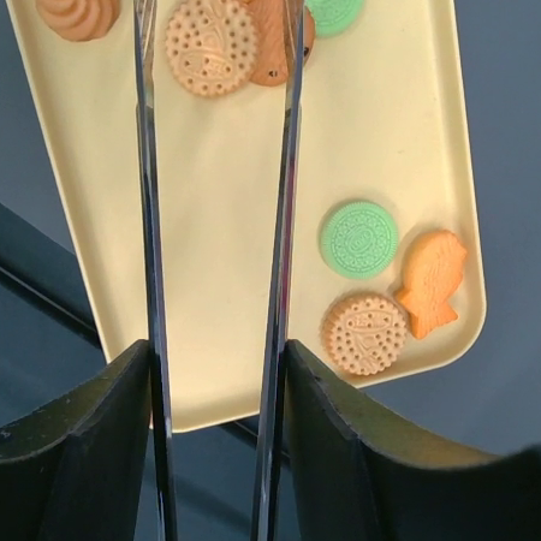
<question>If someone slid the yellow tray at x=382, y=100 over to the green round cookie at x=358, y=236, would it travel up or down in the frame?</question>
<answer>down</answer>
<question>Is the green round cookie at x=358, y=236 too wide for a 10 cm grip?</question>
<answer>nope</answer>
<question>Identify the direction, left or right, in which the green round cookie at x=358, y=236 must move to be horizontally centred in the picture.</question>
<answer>left</answer>
